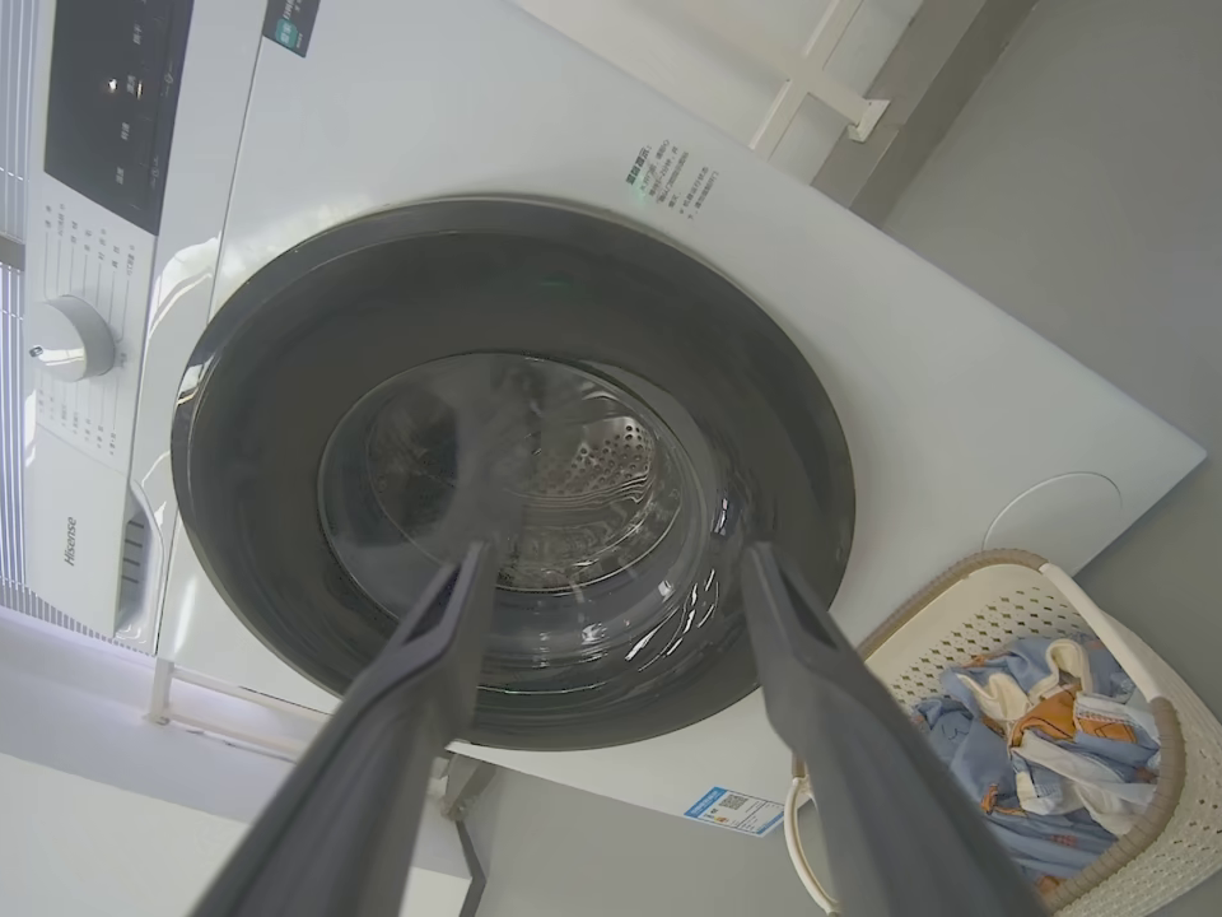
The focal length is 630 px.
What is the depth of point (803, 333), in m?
0.387
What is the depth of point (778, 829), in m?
0.704
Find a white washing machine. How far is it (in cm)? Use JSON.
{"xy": [429, 282], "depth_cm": 33.7}
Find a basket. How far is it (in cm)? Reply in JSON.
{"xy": [1006, 596], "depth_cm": 46.6}
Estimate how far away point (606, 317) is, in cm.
34.5
